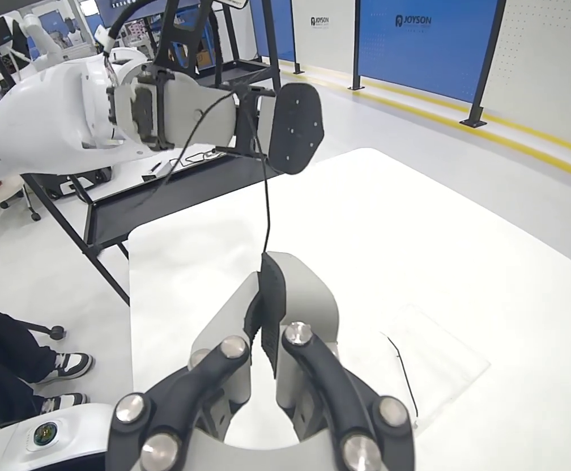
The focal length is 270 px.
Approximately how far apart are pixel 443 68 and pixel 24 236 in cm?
298.1

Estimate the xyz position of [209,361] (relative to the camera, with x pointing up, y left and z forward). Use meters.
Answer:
(-0.037, 0.022, 0.075)

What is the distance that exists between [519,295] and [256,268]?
35.1 cm

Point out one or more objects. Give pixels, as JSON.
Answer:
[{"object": "strand", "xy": [267, 207]}, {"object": "clear sheet", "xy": [449, 354]}]

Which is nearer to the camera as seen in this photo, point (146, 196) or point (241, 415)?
point (241, 415)

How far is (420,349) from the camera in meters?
0.305

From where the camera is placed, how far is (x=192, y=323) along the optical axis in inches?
14.08

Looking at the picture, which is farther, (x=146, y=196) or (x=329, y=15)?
(x=329, y=15)

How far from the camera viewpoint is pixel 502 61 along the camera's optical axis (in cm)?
166.3

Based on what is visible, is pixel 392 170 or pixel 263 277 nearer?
pixel 263 277

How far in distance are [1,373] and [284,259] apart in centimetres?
101.2

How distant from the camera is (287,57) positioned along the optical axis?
3.913 metres

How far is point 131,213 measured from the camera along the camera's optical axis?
838 millimetres

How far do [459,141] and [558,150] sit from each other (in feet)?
1.829

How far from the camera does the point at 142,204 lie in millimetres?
874

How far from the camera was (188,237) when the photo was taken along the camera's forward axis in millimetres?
484

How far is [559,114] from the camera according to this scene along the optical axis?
59.49 inches

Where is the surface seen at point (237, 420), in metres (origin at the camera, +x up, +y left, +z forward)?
(-0.190, 0.050, 0.265)
